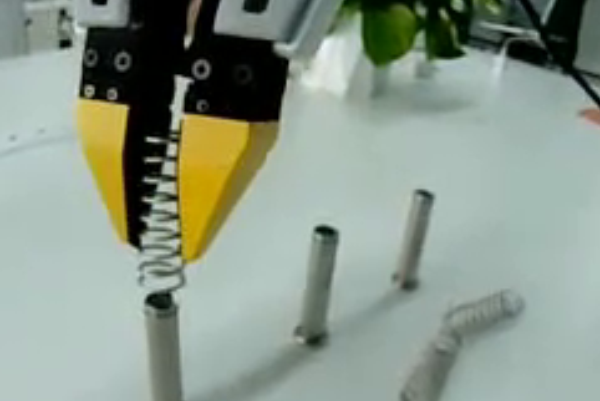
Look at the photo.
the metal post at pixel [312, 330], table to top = 5.6 cm.
